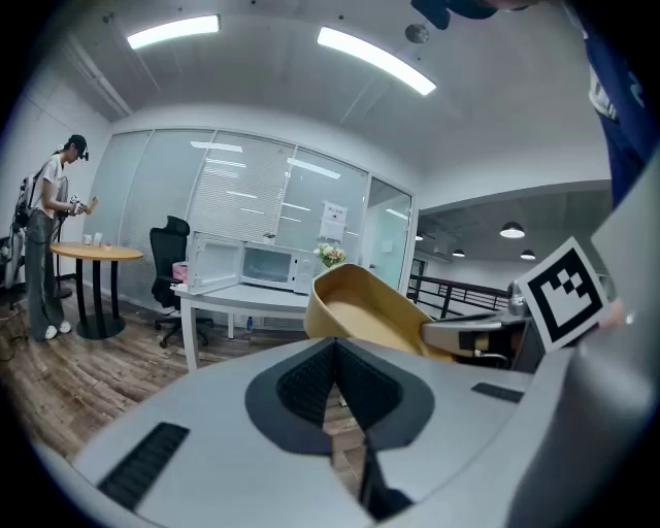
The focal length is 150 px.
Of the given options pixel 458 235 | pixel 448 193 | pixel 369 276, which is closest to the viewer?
pixel 369 276

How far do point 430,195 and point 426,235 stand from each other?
2429 mm

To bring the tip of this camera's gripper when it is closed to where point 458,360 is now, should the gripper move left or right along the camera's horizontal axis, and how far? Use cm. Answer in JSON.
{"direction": "right", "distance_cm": 13.3}

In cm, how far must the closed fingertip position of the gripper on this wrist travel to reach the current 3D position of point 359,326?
7.7

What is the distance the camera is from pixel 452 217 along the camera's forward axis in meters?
3.064

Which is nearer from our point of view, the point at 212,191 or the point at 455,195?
the point at 212,191

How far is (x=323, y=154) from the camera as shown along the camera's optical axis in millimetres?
1849

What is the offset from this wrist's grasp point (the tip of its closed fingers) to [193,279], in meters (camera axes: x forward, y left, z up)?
(0.366, 0.533, -0.010)

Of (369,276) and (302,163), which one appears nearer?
(369,276)

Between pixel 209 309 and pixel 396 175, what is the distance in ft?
9.520

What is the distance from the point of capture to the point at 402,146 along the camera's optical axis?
231.0cm

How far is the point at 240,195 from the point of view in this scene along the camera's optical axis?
157.1 cm

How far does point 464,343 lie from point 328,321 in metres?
0.139

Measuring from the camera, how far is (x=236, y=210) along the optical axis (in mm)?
1571

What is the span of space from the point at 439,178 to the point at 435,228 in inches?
85.54

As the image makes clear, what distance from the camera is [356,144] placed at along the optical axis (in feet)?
6.630

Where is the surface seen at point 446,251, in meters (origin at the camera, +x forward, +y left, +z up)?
(4.379, -3.702, 0.397)

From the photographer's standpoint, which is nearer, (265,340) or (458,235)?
(265,340)

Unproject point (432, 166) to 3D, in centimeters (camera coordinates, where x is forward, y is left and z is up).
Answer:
(234.6, -189.6, 182.4)

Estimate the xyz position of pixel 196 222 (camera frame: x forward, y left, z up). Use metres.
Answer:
(1.415, 1.539, 0.469)

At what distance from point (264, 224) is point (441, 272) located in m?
5.224

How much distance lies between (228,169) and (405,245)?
9.247ft

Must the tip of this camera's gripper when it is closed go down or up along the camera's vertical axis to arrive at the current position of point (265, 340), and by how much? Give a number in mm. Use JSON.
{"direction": "down", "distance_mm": 793}

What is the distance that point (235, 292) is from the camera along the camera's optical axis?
2.248ft

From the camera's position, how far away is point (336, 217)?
2.007 m

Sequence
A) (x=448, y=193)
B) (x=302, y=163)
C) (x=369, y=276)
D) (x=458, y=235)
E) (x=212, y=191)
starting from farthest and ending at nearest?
(x=458, y=235) → (x=448, y=193) → (x=302, y=163) → (x=212, y=191) → (x=369, y=276)

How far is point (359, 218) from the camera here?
212.6cm
